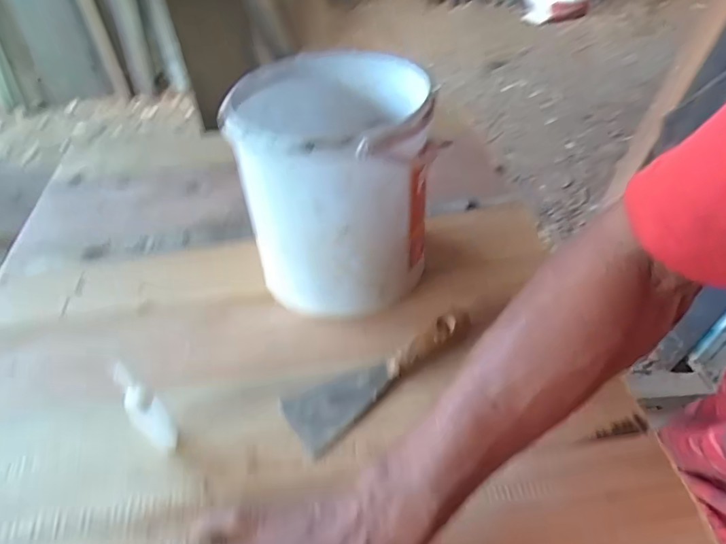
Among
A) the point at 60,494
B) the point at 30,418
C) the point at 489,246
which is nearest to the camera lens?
the point at 60,494

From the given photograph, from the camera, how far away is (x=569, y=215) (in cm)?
192.5

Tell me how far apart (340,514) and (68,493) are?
225 mm

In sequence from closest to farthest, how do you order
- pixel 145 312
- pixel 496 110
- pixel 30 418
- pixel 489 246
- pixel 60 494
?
pixel 60 494
pixel 30 418
pixel 145 312
pixel 489 246
pixel 496 110

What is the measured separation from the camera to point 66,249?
1.992 ft

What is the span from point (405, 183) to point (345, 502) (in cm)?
24.4

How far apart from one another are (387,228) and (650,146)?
1.470m

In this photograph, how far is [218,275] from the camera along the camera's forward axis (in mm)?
546

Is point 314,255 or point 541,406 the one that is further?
point 314,255

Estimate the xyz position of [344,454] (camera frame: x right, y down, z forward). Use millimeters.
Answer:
(-14, 143, 399)

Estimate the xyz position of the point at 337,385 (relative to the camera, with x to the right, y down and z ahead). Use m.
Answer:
(-0.022, 0.098, 0.439)

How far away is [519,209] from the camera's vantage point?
63.8 cm

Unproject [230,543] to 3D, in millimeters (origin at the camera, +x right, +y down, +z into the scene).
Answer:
(-87, 180, 337)

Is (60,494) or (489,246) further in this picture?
(489,246)

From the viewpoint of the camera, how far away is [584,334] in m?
0.306

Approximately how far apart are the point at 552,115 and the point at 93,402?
2.599 metres

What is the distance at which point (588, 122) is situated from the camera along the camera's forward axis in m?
2.437

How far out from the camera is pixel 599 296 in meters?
0.304

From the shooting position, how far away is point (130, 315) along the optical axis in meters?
0.516

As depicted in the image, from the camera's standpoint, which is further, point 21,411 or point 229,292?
point 229,292

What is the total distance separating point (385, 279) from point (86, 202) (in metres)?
0.441

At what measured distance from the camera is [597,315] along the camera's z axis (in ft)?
0.999

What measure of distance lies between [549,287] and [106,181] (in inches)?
24.08
